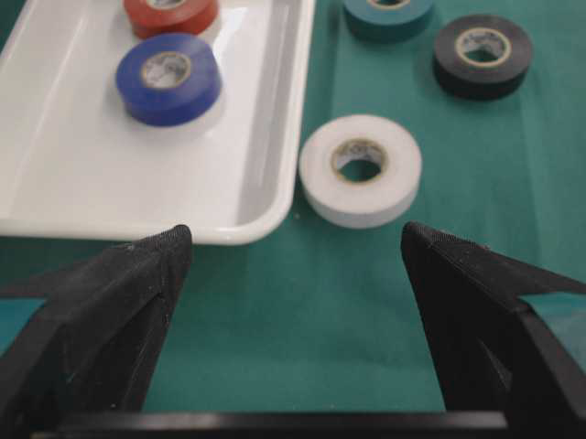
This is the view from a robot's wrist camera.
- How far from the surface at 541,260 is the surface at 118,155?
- about 285 millimeters
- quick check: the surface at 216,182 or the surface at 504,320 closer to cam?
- the surface at 504,320
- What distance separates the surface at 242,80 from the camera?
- about 436 millimeters
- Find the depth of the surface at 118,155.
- about 412 millimeters
